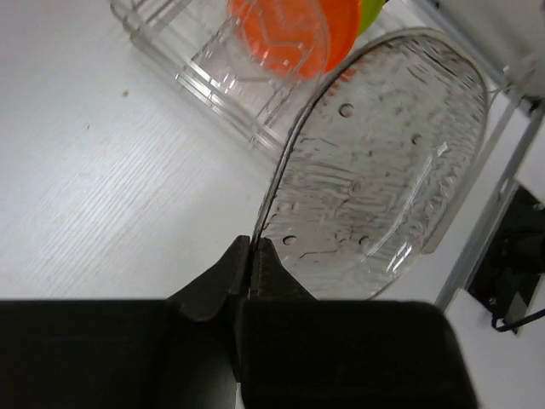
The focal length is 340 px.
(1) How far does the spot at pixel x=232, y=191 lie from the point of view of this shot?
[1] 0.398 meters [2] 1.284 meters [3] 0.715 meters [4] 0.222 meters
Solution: [1]
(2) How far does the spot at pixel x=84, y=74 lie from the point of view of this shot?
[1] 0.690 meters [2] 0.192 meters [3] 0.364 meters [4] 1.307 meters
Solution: [3]
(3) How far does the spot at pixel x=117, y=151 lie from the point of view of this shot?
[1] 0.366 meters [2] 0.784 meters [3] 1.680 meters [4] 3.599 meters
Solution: [1]
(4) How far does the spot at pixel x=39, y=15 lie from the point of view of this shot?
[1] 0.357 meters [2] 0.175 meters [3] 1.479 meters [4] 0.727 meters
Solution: [1]
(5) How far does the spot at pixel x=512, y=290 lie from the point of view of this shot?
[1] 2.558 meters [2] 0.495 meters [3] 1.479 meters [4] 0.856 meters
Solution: [2]
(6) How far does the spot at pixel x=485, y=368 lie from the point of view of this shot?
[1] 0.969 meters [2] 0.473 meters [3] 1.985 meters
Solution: [2]
